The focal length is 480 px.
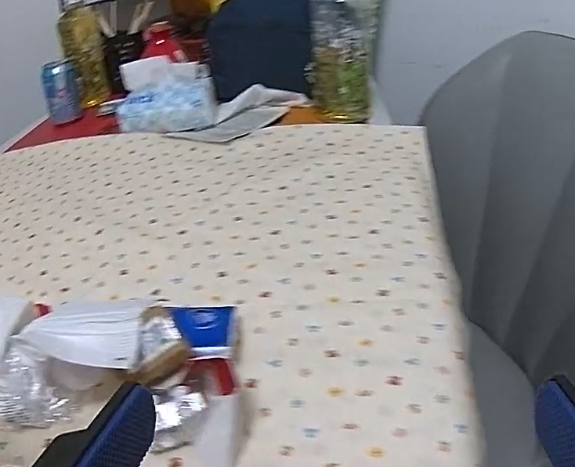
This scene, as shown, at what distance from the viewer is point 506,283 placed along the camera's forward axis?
671 millimetres

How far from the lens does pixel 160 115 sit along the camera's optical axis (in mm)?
660

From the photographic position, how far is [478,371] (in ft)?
2.131

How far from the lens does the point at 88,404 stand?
28.6 centimetres

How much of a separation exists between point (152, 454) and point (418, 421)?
6.25 inches

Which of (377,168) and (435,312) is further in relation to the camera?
(377,168)

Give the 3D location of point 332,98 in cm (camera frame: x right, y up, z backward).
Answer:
(6.3, 19.6, -67.7)

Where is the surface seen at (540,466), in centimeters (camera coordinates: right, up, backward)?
(31.6, -29.9, -49.9)

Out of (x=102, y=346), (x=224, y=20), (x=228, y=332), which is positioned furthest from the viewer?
(x=224, y=20)

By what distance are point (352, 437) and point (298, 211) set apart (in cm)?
26.0

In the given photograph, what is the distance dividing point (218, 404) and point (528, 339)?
557mm

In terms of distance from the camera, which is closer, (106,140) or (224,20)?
(106,140)

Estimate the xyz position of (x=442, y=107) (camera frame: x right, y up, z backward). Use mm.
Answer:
(232, 193, -688)

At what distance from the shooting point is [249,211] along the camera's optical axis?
48.0 cm

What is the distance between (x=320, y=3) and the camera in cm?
61.3

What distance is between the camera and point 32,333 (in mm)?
256

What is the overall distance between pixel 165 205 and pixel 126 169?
13.0 centimetres

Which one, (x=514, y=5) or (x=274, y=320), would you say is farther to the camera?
(x=514, y=5)

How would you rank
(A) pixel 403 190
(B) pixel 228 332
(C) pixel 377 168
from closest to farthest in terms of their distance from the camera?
(B) pixel 228 332 < (A) pixel 403 190 < (C) pixel 377 168

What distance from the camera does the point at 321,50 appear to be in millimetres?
647

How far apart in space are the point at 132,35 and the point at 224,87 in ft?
0.983

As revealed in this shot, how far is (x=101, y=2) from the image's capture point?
88.3cm

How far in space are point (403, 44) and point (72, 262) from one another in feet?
2.891
